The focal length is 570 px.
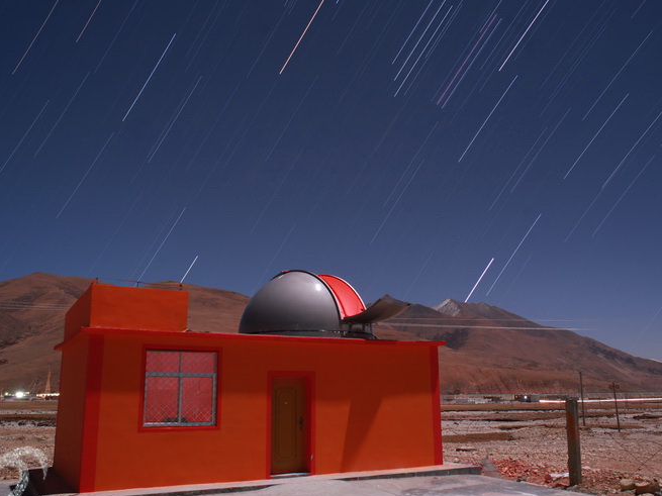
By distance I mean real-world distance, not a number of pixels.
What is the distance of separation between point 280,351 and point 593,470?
9105mm

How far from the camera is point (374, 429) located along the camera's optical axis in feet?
41.4

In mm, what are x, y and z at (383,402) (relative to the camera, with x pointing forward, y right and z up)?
(12834, 1185, -3488)

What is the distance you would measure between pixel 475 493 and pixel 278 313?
562 centimetres

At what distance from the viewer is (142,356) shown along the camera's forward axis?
10562mm

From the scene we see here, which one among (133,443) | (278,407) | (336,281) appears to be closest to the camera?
(133,443)

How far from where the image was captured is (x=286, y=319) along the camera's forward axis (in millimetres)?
12946

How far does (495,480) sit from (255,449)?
4837 millimetres

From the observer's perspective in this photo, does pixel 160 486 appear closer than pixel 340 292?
Yes

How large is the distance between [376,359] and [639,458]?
454 inches

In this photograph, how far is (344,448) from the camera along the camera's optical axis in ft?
40.1

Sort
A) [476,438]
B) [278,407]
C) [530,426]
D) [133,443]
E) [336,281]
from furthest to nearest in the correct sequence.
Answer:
[530,426], [476,438], [336,281], [278,407], [133,443]

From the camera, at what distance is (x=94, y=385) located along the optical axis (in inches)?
396

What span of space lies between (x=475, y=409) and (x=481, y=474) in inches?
2041

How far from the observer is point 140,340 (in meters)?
10.6

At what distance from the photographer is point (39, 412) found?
48.8m

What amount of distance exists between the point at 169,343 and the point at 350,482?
438cm

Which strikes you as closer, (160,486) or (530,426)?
(160,486)

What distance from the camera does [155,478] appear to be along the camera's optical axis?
33.6 ft

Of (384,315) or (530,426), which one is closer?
(384,315)

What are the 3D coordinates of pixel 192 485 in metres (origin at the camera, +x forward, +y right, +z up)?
(10.42, -2.48, -4.28)

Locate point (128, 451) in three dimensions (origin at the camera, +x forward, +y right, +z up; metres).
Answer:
(10.11, -3.50, -3.54)

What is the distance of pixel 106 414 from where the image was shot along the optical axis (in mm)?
10066
